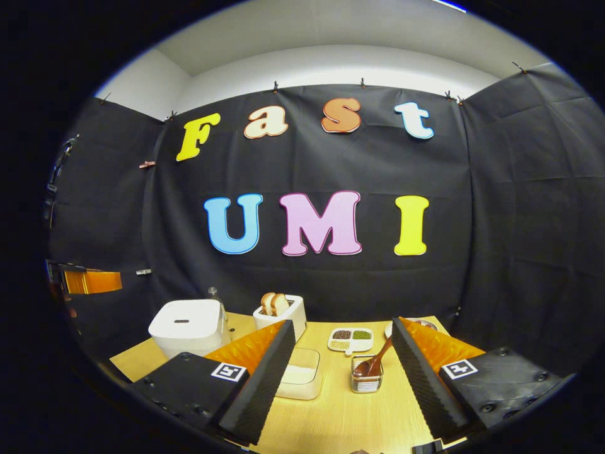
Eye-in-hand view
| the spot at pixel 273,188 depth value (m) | 0.934 |
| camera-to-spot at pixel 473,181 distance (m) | 0.803 |
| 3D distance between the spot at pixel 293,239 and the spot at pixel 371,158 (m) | 0.570 |
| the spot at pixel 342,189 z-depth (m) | 0.894 |
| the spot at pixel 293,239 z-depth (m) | 0.917 |
